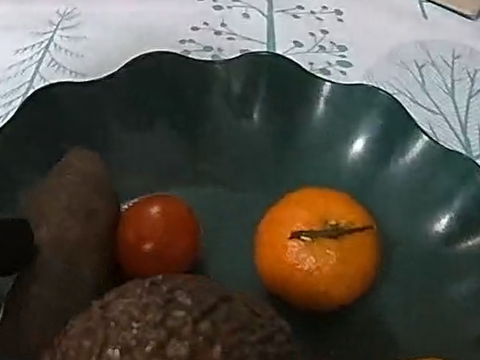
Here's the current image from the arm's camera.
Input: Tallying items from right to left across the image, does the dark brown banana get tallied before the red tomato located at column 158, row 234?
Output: No
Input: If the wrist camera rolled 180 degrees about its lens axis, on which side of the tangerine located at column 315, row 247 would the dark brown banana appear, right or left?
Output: Right
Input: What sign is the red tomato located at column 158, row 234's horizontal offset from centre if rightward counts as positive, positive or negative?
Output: Negative
